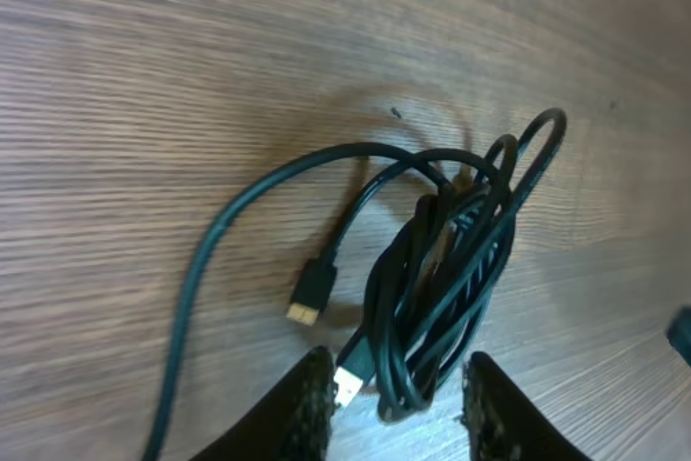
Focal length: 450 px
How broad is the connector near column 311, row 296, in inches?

Around 0.6 in

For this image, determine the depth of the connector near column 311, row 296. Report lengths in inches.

Around 7.7 in

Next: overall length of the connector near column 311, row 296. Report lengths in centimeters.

Around 2.9 cm

